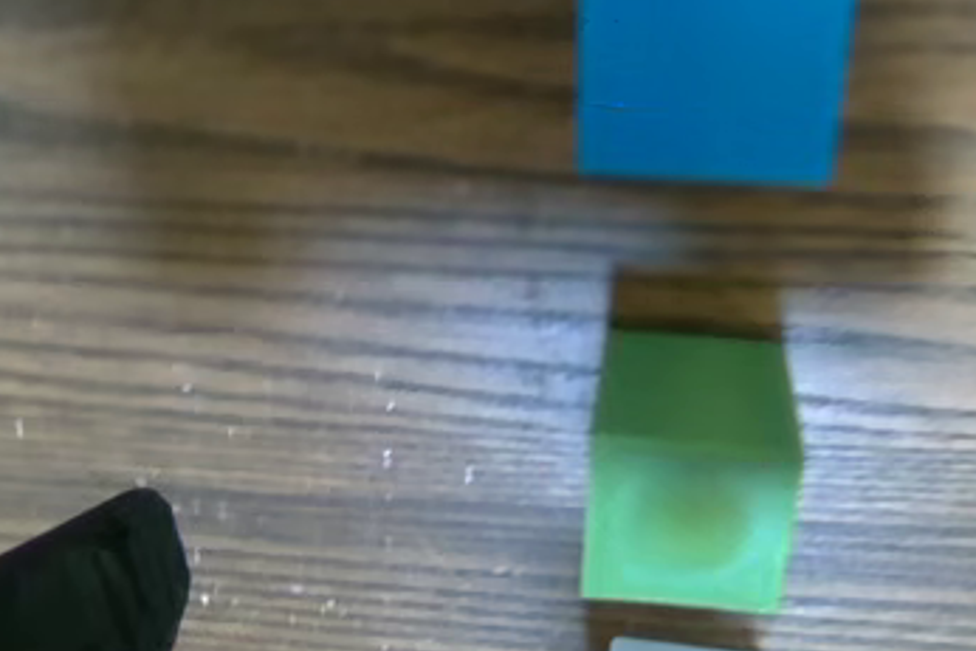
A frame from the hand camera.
Starting a slow downward pan at the top of the picture, which would a viewer see before the other: the green cube at (692, 477) or the blue cube at (720, 38)? Answer: The blue cube
Should a centred tool travel away from or towards the left side of the frame to grab the blue cube at (720, 38)? Answer: Away from
